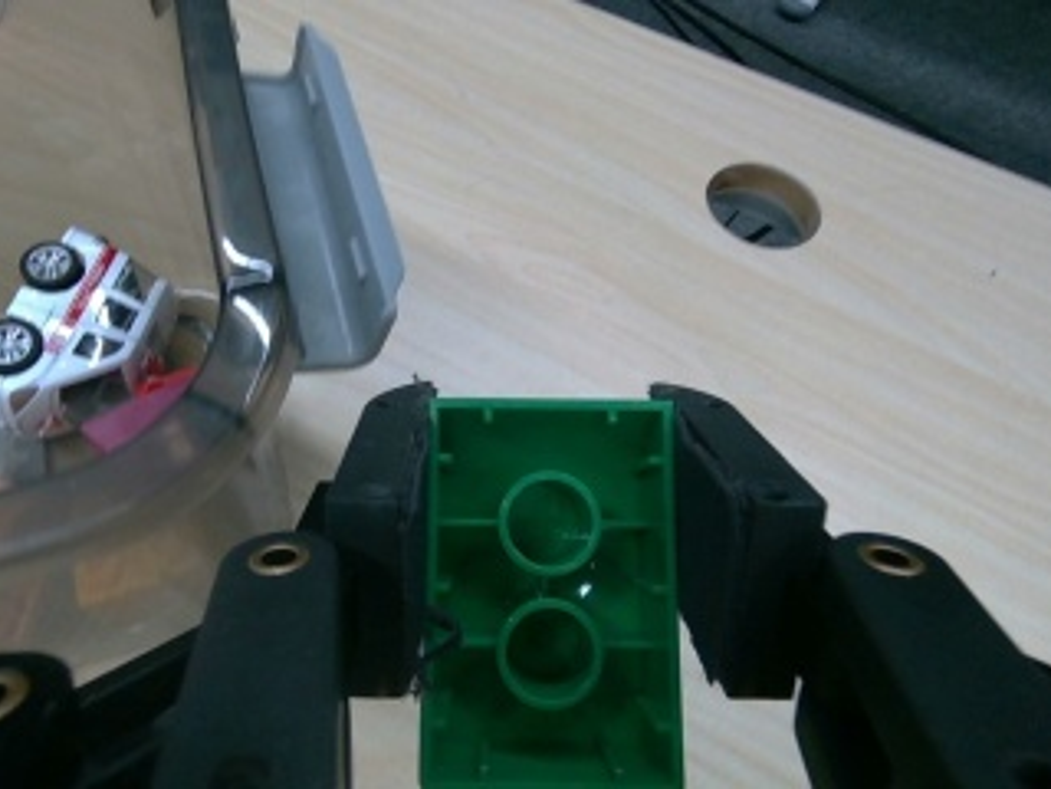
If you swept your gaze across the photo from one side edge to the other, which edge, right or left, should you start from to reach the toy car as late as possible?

Right

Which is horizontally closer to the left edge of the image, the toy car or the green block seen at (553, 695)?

The toy car

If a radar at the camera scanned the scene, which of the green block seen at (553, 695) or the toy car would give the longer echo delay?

The toy car

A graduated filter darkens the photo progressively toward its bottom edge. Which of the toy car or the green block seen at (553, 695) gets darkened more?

The green block

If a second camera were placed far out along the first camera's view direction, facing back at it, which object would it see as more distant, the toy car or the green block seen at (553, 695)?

The green block

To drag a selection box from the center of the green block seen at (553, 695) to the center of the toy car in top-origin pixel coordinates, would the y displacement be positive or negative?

Negative

